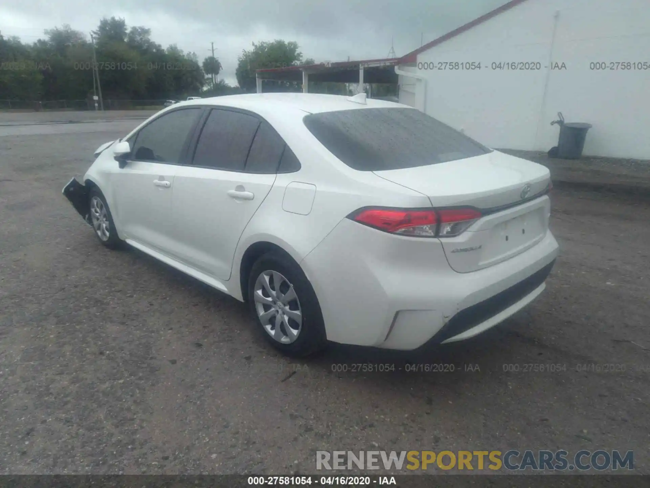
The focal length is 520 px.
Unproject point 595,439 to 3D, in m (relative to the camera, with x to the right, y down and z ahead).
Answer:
(1.40, 1.01, 2.70)

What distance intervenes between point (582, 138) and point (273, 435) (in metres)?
12.1

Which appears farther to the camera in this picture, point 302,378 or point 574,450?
point 302,378

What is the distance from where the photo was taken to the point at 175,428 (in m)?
2.80

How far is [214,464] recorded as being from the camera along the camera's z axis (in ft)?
8.38

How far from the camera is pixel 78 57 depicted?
188ft

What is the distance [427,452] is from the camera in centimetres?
264

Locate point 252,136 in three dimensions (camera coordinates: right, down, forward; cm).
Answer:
(-50, -75, 362)

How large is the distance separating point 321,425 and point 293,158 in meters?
1.59

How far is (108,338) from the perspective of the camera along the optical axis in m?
3.75

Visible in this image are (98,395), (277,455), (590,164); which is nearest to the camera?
(277,455)

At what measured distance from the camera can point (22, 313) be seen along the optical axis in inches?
162

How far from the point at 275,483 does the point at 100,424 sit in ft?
3.49

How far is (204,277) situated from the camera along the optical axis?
3.97 meters

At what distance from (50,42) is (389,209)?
70361mm

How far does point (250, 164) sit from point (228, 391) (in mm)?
1497

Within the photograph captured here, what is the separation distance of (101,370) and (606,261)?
476 centimetres

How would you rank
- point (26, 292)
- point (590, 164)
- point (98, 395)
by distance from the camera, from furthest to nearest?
point (590, 164)
point (26, 292)
point (98, 395)

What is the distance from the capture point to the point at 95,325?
3.93m

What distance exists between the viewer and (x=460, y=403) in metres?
3.02

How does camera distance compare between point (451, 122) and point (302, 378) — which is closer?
point (302, 378)

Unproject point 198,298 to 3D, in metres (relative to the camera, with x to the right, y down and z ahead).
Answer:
(-1.08, 0.46, 4.45)
